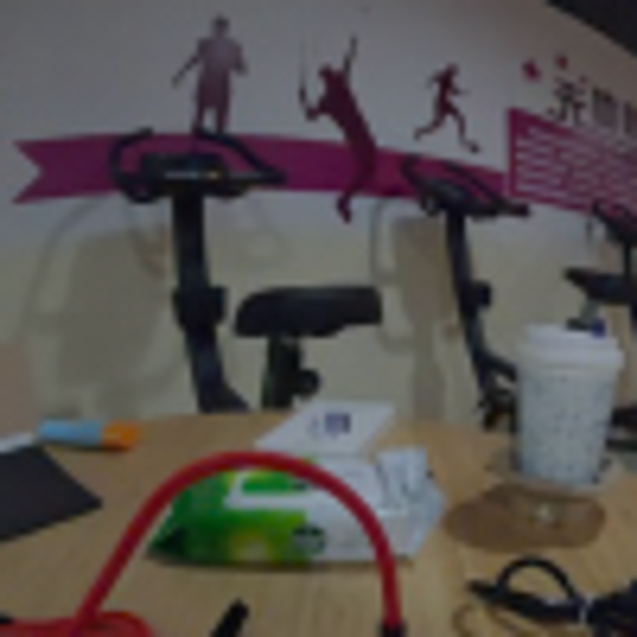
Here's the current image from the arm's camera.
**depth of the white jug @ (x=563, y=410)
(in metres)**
approx. 0.386 metres

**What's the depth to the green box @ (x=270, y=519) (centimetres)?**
approx. 36.1 centimetres

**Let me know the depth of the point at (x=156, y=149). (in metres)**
approx. 1.907 metres

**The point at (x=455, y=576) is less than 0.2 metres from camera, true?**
no

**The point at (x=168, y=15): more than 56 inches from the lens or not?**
yes

